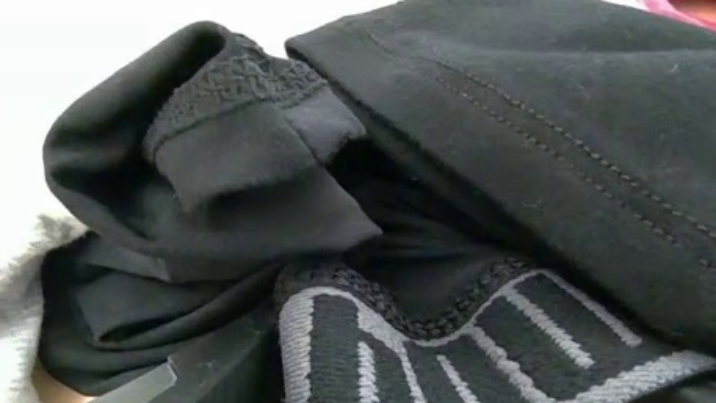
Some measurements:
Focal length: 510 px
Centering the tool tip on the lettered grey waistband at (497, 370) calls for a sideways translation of 8 mm right.
